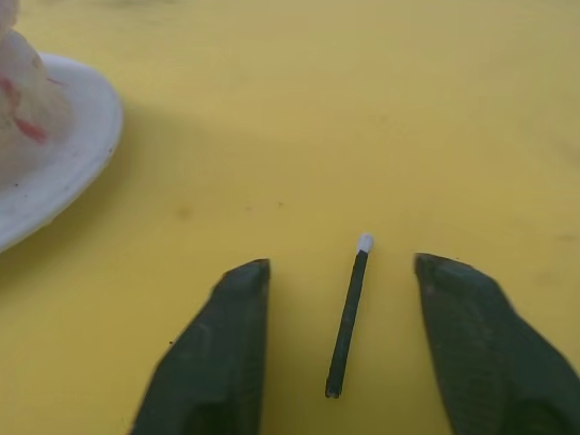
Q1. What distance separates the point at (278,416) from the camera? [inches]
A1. ~3.3 in

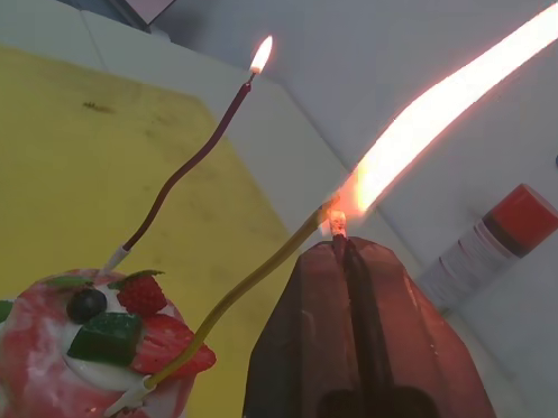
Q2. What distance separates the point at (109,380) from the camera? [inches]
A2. ~6.6 in

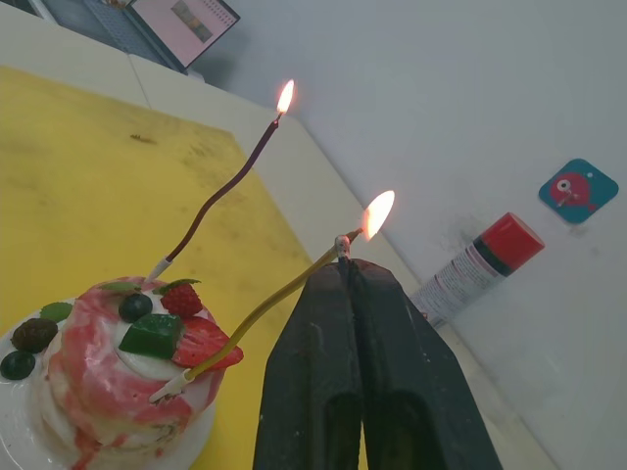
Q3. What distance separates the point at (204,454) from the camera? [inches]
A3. ~9.1 in

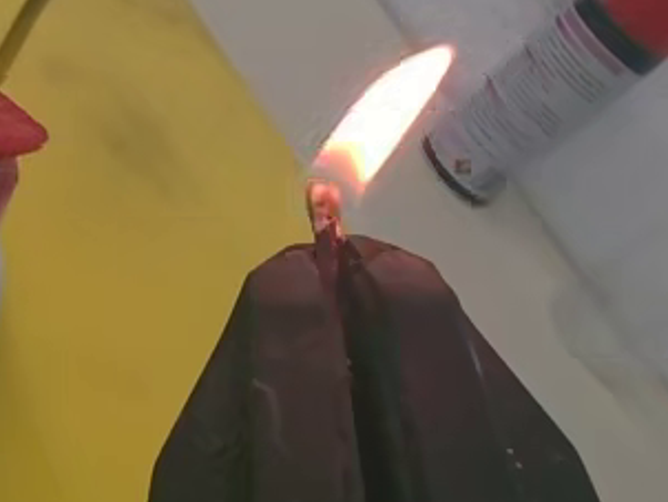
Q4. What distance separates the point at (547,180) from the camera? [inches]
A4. ~24.9 in

